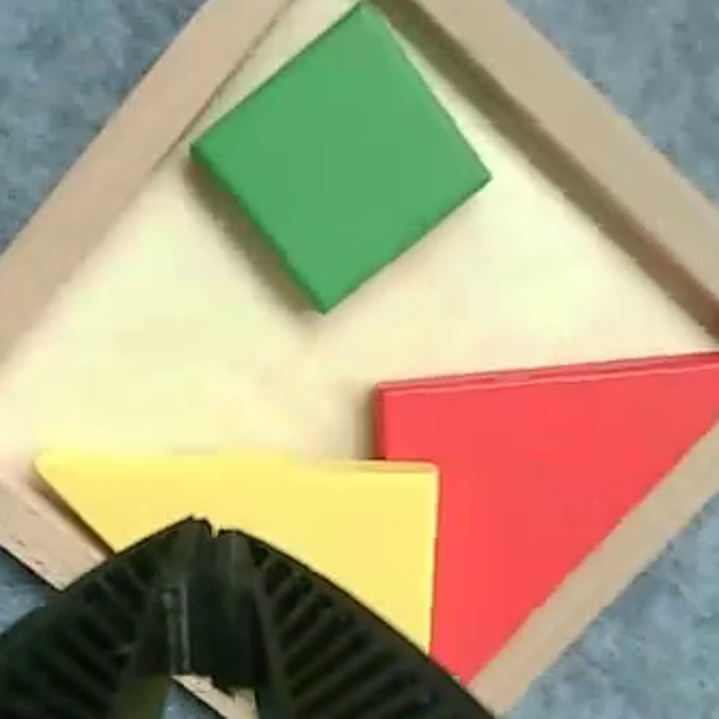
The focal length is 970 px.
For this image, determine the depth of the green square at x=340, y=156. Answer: ~15.5 cm
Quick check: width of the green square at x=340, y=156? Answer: ~3.5 cm
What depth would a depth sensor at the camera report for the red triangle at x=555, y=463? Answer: ~16.8 cm
